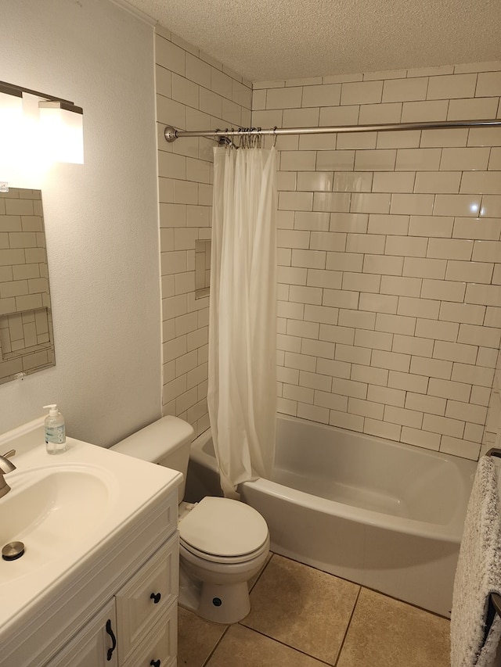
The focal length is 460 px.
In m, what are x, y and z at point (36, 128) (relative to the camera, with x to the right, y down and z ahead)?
(-0.66, -0.63, 1.40)

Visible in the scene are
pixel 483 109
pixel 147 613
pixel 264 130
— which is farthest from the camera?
pixel 483 109

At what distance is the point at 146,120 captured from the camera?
1.92 meters

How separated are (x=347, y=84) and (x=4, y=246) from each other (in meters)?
2.02

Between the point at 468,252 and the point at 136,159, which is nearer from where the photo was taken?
the point at 136,159

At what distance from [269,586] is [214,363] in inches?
43.7

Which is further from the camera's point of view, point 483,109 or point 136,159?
point 483,109

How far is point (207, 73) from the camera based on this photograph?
2266 millimetres

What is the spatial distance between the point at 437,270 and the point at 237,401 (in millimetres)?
1295

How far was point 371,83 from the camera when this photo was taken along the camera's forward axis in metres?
2.45

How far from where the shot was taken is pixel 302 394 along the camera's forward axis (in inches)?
118

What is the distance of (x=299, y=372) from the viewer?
9.77 feet

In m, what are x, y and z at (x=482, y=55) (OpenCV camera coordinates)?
(1.08, -1.29, 2.12)

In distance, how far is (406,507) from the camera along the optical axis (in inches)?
105

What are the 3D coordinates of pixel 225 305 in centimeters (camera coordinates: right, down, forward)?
(-12, -13, 214)

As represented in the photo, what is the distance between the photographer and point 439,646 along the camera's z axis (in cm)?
193

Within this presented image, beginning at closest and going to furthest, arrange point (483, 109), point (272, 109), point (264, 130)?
point (264, 130) → point (483, 109) → point (272, 109)

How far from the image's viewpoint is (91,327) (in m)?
1.77

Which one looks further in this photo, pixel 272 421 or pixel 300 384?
pixel 300 384

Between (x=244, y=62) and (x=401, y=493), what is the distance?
101 inches

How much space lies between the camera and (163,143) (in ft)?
6.65

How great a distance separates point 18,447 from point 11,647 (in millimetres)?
688

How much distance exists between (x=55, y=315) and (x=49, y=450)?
1.51 feet
